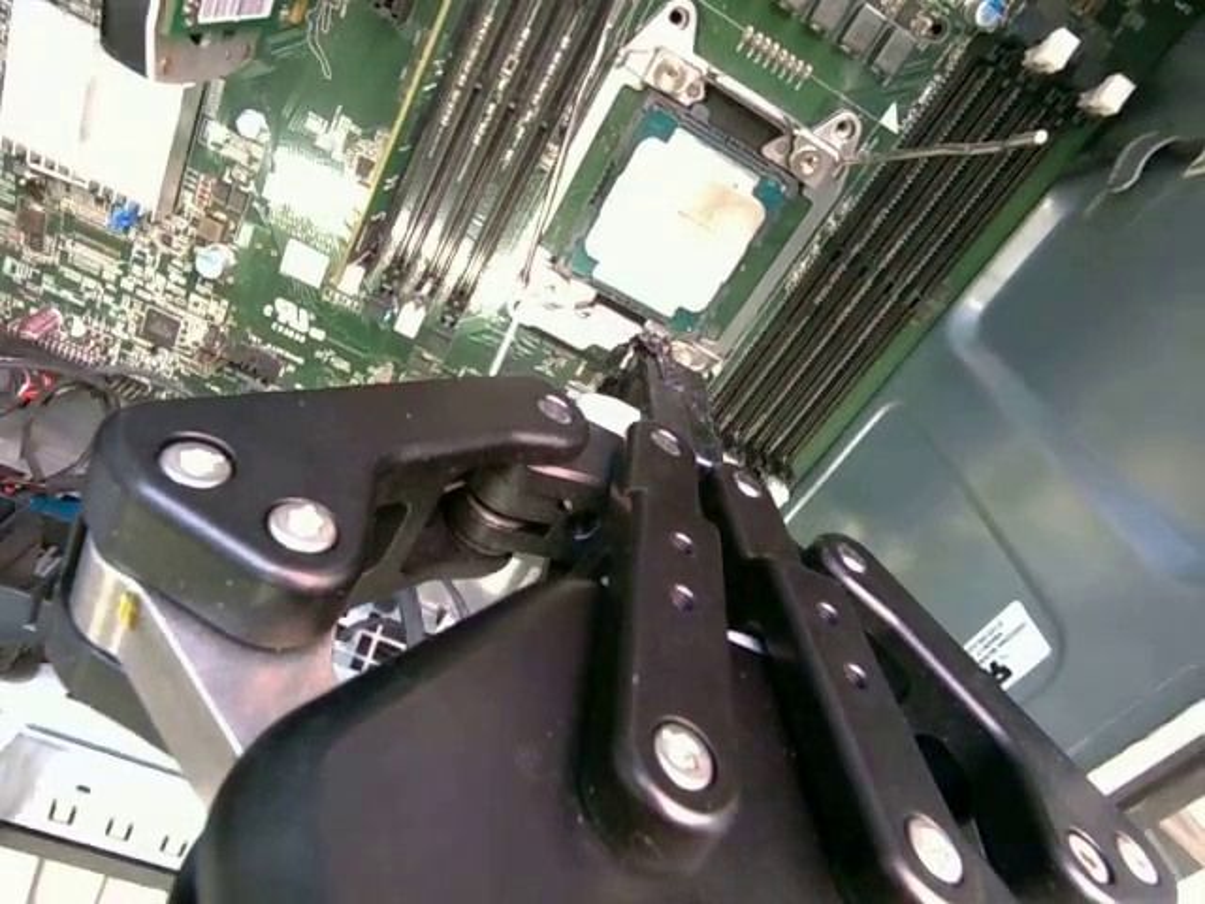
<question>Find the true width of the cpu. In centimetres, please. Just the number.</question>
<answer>4.4</answer>
